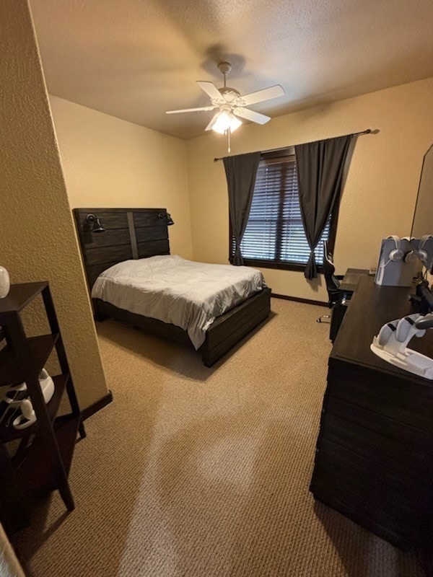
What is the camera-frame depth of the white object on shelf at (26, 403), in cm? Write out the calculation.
Opposite edges: (51, 377), (14, 428)
Real size across the view ≈ 28.6 cm
Apparent size = √((51 - 14)² + (428 - 377)²) = 63 px
Focal length ≈ 230 px
Depth = focal length × real size / apparent size = 230 × 28.6 / 63 = 104.4 cm
